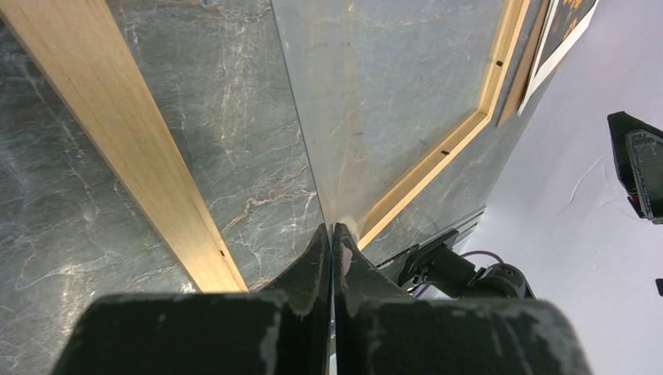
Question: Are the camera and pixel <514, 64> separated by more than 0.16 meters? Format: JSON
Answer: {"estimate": true}

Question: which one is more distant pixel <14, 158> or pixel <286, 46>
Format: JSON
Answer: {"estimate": "pixel <286, 46>"}

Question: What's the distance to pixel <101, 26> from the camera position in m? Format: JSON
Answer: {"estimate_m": 0.088}

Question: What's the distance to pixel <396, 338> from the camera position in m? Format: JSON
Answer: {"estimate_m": 0.031}

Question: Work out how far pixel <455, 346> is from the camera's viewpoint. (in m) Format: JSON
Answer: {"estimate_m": 0.031}

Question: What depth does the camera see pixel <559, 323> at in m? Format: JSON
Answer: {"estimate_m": 0.033}

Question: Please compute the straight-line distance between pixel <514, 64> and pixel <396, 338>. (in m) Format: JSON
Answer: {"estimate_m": 0.455}

